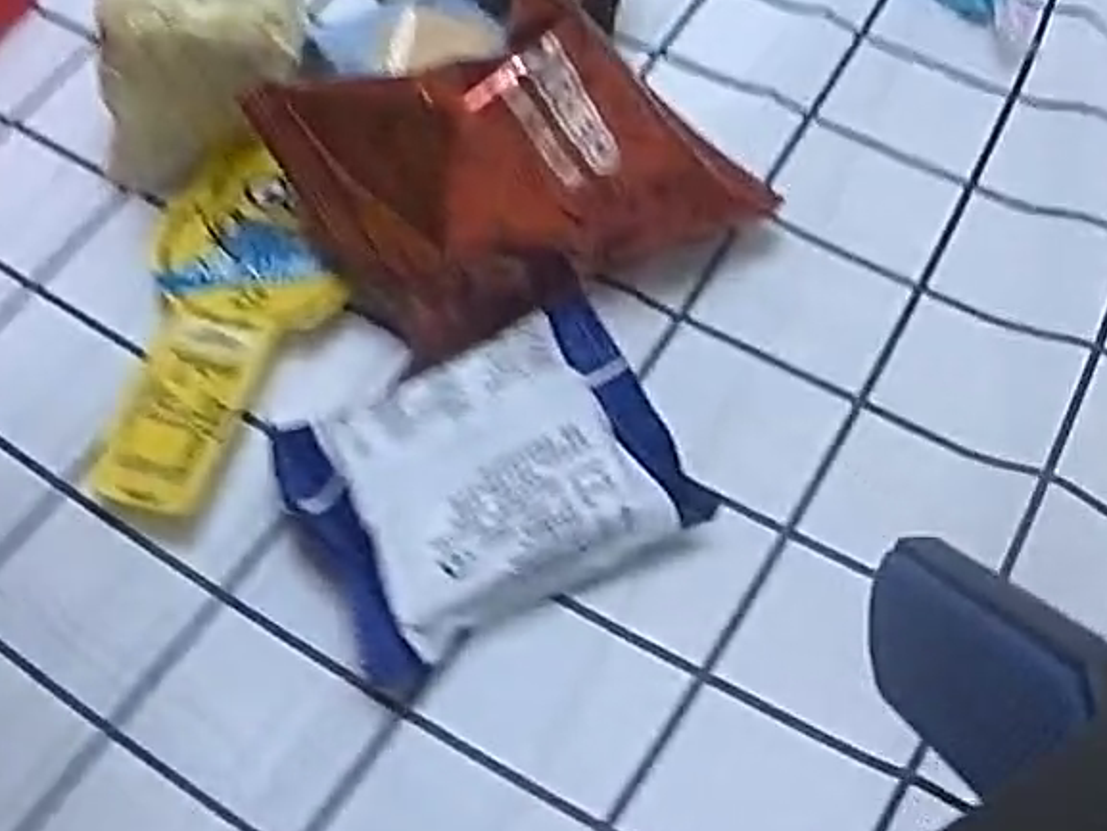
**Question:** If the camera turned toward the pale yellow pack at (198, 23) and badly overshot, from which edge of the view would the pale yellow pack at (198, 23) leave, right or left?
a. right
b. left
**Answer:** a

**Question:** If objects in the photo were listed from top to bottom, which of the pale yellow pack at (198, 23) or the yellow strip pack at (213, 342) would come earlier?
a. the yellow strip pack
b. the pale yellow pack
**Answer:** b

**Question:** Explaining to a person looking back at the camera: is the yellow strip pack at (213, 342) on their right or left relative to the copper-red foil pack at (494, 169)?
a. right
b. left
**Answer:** a

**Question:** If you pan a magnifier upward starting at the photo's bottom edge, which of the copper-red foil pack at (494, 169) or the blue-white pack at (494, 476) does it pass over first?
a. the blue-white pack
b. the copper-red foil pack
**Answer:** a

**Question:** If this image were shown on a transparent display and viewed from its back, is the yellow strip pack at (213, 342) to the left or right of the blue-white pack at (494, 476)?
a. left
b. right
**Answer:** b

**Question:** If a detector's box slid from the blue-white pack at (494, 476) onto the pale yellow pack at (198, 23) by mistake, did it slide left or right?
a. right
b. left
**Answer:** b

